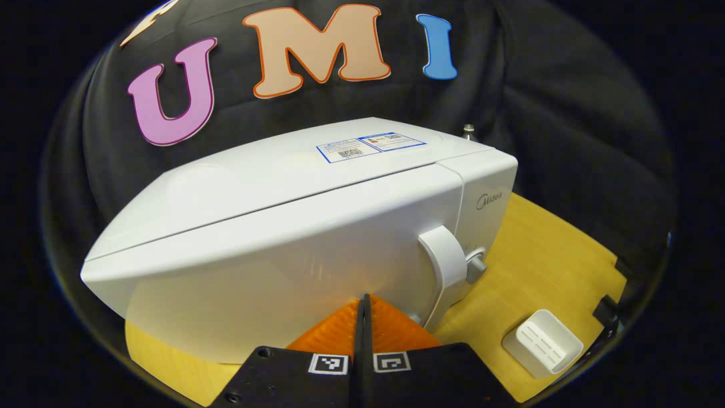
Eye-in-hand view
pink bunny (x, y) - not in this picture
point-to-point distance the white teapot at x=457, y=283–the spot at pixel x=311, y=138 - not visible
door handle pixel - x=444, y=266
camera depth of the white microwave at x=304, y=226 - 89 mm
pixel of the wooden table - x=530, y=259
